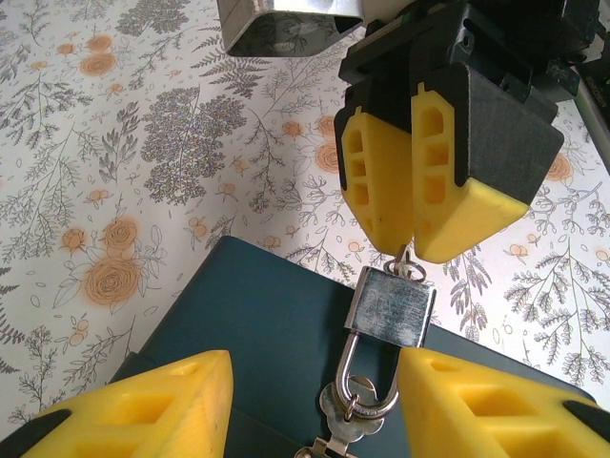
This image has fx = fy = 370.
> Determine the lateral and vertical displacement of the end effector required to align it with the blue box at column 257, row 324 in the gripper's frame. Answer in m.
left 0.022, down 0.026
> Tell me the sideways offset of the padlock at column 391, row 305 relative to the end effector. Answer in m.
right 0.028
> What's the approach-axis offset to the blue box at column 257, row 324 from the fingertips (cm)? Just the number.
4.7
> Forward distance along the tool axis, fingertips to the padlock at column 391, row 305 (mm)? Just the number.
41
